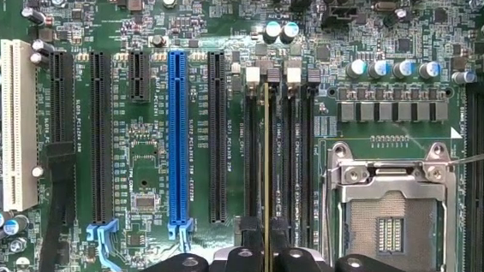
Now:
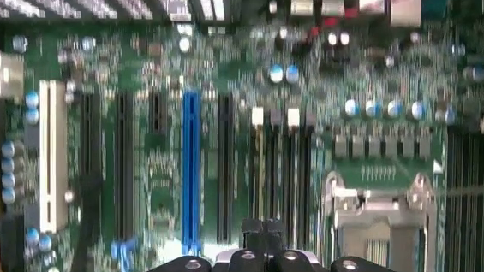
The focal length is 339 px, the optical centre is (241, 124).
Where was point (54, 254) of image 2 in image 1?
[22, 239]
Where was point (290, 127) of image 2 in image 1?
[290, 88]
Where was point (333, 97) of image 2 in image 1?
[338, 56]
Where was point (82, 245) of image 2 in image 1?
[54, 228]
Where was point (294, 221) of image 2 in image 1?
[296, 196]
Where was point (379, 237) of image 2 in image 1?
[393, 212]
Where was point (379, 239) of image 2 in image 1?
[392, 213]
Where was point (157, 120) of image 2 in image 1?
[138, 84]
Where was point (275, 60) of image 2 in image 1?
[271, 15]
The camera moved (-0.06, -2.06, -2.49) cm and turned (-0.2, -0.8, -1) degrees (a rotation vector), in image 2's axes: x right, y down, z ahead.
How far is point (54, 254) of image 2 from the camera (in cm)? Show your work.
Same point in image 1: (22, 239)
Lens distortion: small
With the camera's turn undone = (22, 239) rotated by (0.2, 0.8, 1) degrees = (27, 233)
Shift in x = 27 - 54 = -27 px
Pixels from centre = 27 - 241 = -214 px
Depth = (focal length * move right - pixels from centre * move ahead) / shift = (339 * (-0.06) - (-214) * (-2.49)) / (-27) = (-20.34 - 532.86) / (-27) = -553.2 / (-27) = 20.5 cm
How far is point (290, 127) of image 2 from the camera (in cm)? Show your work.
Same point in image 1: (290, 88)
Lens distortion: small
With the camera's turn undone = (290, 88) rotated by (0.2, 0.8, 1) degrees = (295, 88)
Shift in y = 88 - 127 = -39 px
Pixels from centre = 88 - 124 = -36 px
Depth = (focal length * move down - pixels from centre * move ahead) / shift = (339 * (-2.06) - (-36) * (-2.49)) / (-39) = (-698.34 - 89.64) / (-39) = -787.98 / (-39) = 20.2 cm
